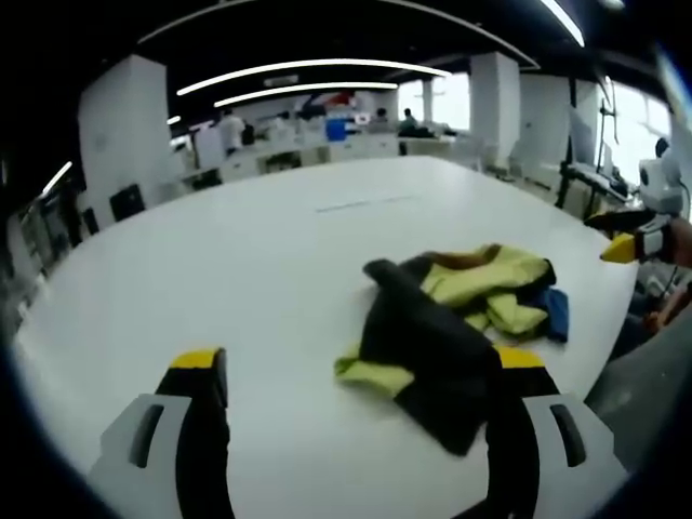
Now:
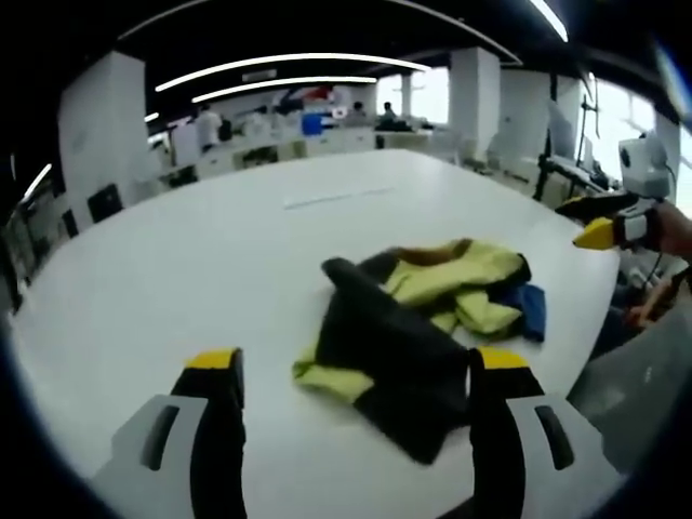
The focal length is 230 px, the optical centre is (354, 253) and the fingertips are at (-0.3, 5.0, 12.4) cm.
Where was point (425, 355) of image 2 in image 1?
[461, 353]
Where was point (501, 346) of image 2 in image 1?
[527, 346]
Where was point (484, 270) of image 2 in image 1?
[514, 274]
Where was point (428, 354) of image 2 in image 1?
[465, 352]
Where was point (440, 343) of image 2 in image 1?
[474, 342]
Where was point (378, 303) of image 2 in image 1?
[420, 302]
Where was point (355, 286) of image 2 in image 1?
[399, 286]
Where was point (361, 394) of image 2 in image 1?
[402, 388]
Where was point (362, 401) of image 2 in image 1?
[403, 396]
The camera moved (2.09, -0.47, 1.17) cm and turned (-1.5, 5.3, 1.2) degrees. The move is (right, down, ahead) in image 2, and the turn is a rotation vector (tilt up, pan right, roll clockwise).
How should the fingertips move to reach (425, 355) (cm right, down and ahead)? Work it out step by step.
Same point in image 1: (461, 353)
Lens distortion: too large to triangulate
Estimated depth ≈ 15.5 cm
Right of the camera ≈ 5.3 cm
Down from the camera ≈ 7.6 cm
From the fingertips = (right, down, depth) − fingertips = (5.3, 7.6, 15.5) − (-0.3, 5.0, 12.4) = (5.6, 2.6, 3.1) cm
Between the fingers? no
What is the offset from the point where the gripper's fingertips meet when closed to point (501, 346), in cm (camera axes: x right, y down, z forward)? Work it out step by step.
Same point in image 1: (527, 346)
Lens distortion: too large to triangulate
Estimated depth ≈ 19.0 cm
Right of the camera ≈ 15.3 cm
Down from the camera ≈ 9.7 cm
From the fingertips = (right, down, depth) − fingertips = (15.3, 9.7, 19.0) − (-0.3, 5.0, 12.4) = (15.6, 4.7, 6.6) cm
Between the fingers? no
